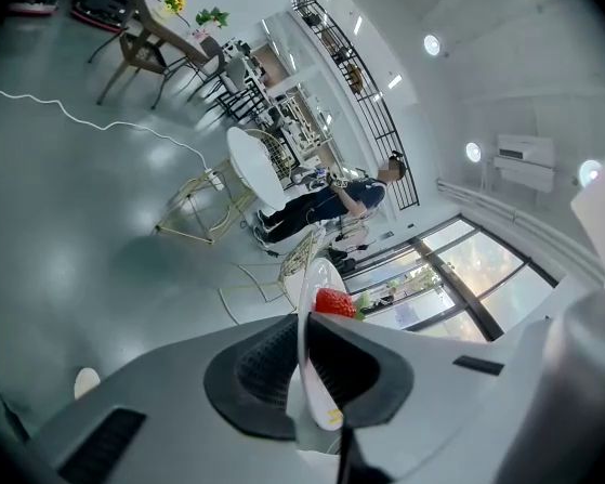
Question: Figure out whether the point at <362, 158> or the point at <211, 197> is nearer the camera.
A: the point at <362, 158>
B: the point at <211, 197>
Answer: B

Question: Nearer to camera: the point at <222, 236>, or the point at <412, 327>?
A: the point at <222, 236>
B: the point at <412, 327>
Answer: A

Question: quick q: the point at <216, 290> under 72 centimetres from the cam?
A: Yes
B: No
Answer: B

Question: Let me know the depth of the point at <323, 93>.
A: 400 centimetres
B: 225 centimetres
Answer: A

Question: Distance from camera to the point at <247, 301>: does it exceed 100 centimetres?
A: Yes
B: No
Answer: A

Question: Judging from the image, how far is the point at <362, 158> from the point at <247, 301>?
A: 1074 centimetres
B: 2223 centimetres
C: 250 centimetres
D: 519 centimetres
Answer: D

